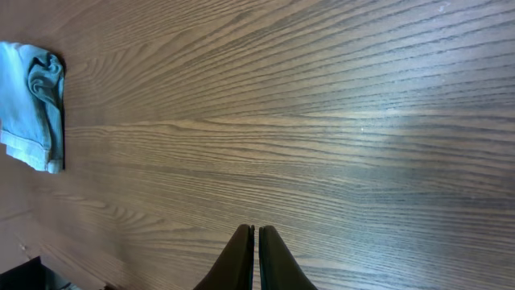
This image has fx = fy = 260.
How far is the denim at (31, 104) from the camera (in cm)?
57.6
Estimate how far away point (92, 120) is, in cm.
51.6
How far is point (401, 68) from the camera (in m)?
0.225
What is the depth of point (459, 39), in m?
0.202
